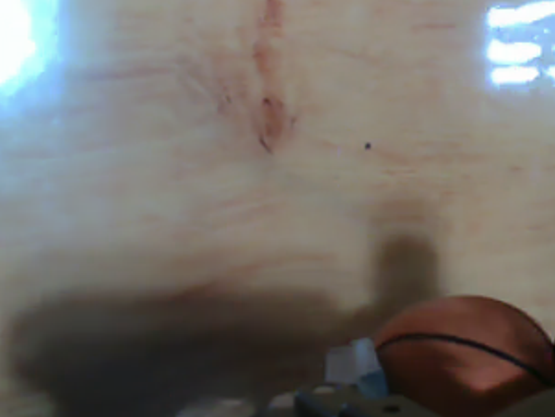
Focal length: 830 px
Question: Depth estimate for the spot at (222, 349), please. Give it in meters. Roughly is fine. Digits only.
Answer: 0.27

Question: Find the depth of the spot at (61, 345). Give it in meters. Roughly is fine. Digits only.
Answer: 0.25

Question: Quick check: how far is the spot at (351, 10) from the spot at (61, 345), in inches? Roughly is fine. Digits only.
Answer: 5

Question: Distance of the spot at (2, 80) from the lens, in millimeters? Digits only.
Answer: 240

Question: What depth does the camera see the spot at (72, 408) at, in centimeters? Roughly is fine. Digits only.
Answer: 25

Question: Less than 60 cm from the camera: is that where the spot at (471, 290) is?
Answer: yes

